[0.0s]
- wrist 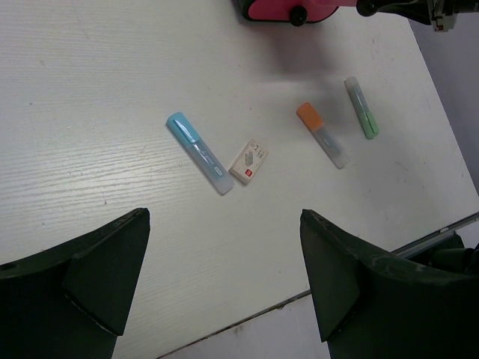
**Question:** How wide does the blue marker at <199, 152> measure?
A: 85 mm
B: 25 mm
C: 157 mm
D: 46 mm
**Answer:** B

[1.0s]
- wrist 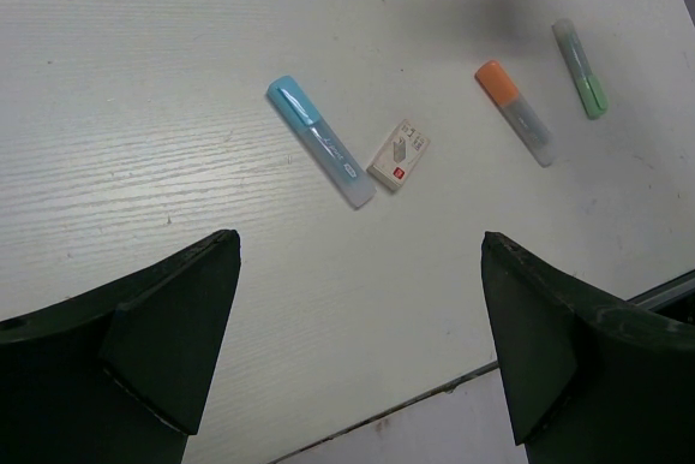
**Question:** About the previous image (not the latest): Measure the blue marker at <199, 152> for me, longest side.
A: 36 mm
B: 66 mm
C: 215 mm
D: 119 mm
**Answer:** D

